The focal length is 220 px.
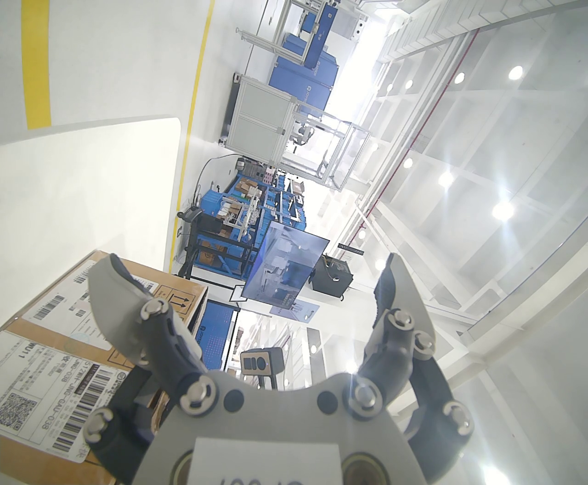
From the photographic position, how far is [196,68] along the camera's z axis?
5.492 ft

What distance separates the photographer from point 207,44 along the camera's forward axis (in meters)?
1.706

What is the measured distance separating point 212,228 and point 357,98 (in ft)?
30.648

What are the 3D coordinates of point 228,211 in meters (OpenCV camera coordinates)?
(-0.915, -0.602, 3.799)

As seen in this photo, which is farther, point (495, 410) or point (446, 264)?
point (446, 264)

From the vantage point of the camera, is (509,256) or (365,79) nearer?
(509,256)

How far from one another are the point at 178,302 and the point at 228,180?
17.384 ft

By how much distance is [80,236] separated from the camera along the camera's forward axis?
0.853 feet

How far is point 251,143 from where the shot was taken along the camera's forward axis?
3174 millimetres

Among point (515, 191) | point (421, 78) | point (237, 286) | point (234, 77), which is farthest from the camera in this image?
point (421, 78)

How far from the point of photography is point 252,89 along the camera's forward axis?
9.177ft

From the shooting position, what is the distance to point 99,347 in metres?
0.211

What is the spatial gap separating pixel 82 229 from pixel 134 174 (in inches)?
4.55

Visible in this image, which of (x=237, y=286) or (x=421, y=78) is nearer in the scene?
(x=237, y=286)

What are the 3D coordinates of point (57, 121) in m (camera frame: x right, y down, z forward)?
(-0.830, -0.466, 0.740)

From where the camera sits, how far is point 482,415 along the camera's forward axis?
4.369 m

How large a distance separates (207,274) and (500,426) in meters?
6.601

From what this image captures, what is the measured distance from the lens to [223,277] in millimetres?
3729

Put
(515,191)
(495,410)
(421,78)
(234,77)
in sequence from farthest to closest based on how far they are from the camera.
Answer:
(421,78) → (515,191) → (495,410) → (234,77)

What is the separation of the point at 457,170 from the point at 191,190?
783.2 cm

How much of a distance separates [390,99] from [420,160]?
3084 mm

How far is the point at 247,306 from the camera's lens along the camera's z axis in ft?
13.373

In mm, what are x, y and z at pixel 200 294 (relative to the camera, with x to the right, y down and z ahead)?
(-114, 68, 311)
